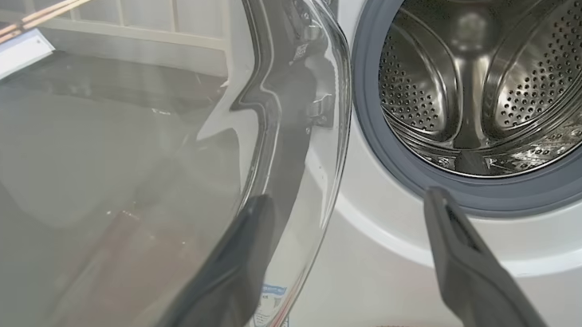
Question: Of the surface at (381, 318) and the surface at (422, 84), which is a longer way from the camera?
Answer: surface at (422, 84)

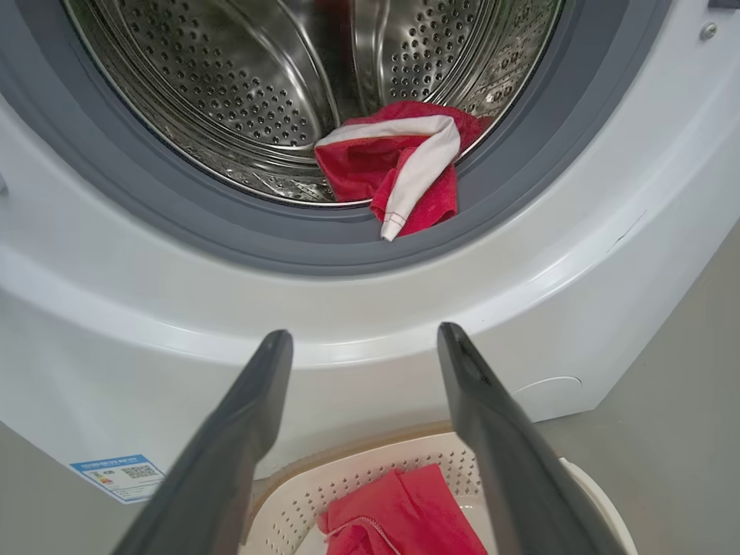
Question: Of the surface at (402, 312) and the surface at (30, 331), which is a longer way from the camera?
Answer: surface at (402, 312)

